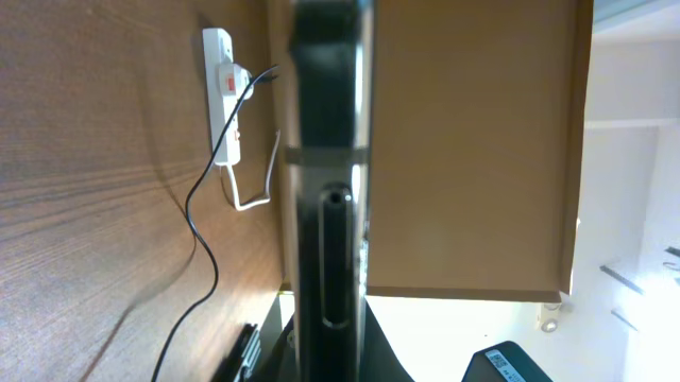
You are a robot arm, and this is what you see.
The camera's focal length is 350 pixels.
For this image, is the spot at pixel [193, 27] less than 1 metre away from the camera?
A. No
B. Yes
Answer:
B
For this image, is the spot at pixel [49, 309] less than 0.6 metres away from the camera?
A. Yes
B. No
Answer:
A
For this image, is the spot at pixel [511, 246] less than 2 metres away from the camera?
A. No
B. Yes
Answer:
B
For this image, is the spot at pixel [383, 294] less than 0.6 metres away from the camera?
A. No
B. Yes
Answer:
A
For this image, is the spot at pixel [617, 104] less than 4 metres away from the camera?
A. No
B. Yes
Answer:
B
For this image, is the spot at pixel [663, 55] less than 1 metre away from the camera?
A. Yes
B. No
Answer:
B
